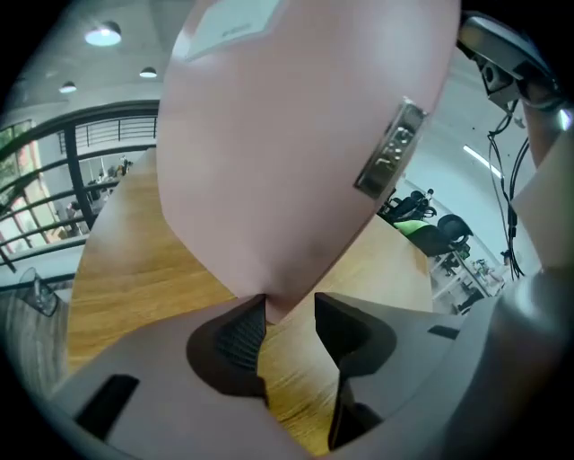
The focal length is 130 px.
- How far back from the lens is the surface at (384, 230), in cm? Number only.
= 53.2
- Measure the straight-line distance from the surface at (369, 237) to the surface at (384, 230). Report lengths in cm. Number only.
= 18.3
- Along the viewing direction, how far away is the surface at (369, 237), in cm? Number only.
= 42.7
